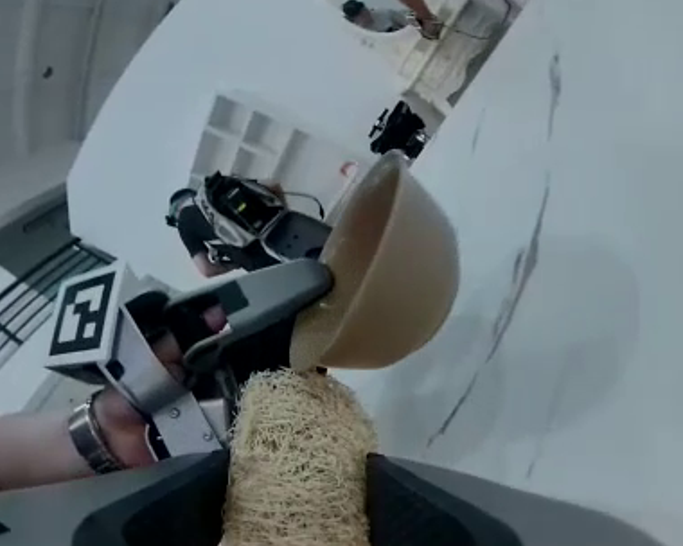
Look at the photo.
Operator: In this image, is the surface at (x=453, y=133) over 7.2 in away from the camera? True or false?
Robot: True.
Operator: quick q: the surface at (x=376, y=460) under 2 in from the cam? True or false?
Robot: False.
Operator: What's the z-distance of the surface at (x=87, y=167) from the camera? Reply in plain English.
Robot: Judging by eye, the surface at (x=87, y=167) is 77.7 in from the camera.
Operator: Estimate the camera's range to the surface at (x=498, y=132). Reply in plain English.
Robot: Looking through the camera, the surface at (x=498, y=132) is about 10.9 in away.
Operator: Distance of the surface at (x=505, y=317) from the lens? Reply in plain English.
Robot: Along the camera's viewing axis, the surface at (x=505, y=317) is 6.2 in out.
Operator: How far is the surface at (x=482, y=266) from me, looking through this camera? Reply in plain English.
Robot: In camera coordinates, the surface at (x=482, y=266) has a depth of 8.1 in.
Operator: How far would I have to move to get from the surface at (x=376, y=460) to the surface at (x=453, y=133) in a straight line? Reply in plain English.
Robot: The distance separating the surface at (x=376, y=460) and the surface at (x=453, y=133) is roughly 18.2 in.
